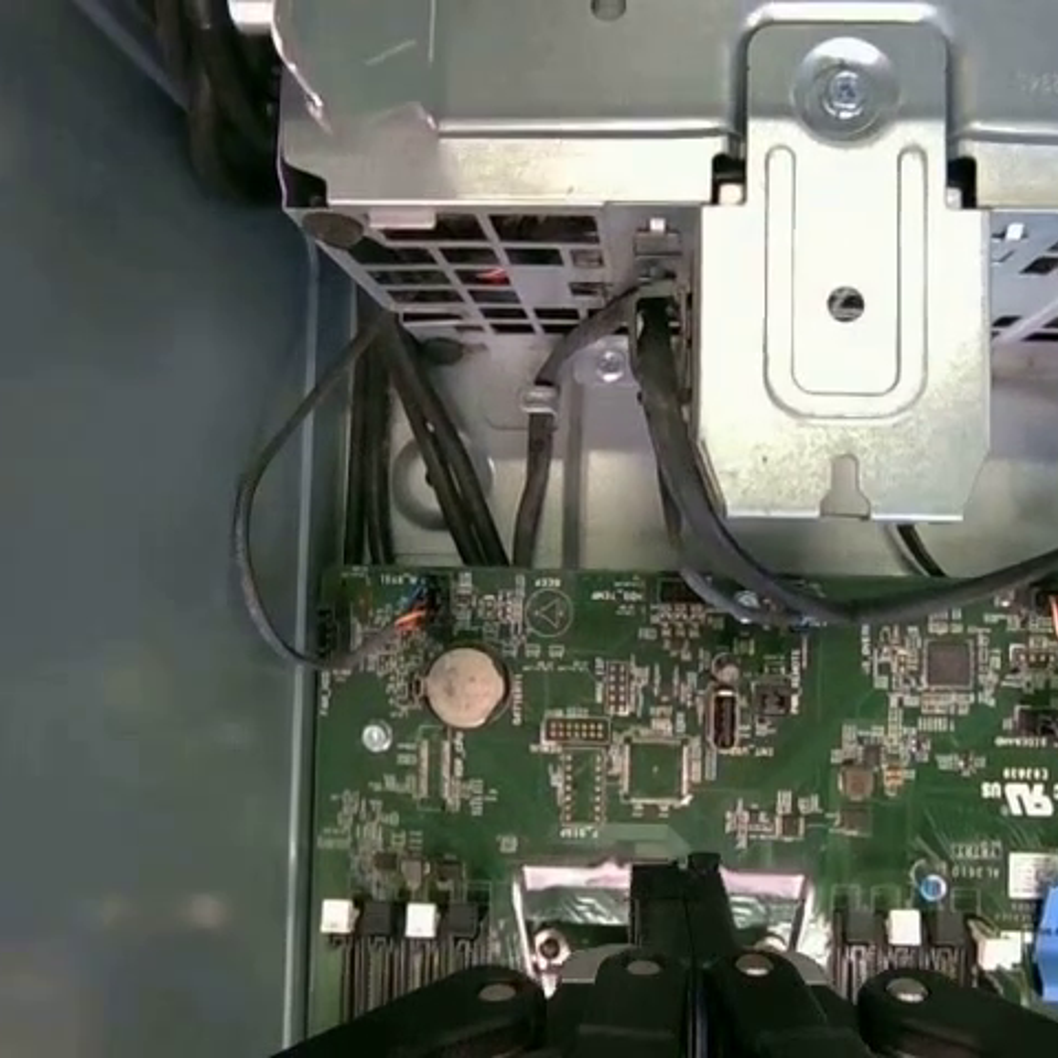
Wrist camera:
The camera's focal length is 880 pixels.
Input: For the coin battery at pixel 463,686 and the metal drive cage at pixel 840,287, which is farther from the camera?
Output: the coin battery
